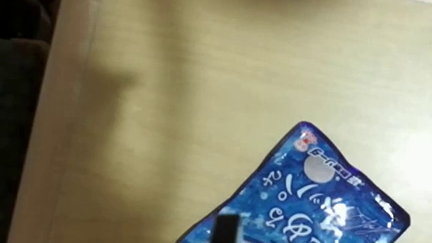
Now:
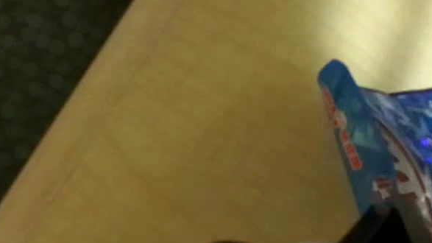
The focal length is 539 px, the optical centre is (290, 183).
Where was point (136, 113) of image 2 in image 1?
out of view
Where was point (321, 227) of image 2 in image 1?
out of view
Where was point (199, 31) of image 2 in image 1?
out of view
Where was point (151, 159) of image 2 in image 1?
out of view
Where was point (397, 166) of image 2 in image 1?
out of view
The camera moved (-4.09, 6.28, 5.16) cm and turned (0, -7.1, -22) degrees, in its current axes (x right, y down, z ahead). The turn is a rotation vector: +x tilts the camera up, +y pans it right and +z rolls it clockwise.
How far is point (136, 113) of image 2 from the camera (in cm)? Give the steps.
Same point in image 1: out of view, so can't triangulate
Estimated depth ≈ 24.4 cm
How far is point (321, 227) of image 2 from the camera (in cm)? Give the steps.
Same point in image 1: out of view, so can't triangulate
Estimated depth ≈ 24.5 cm
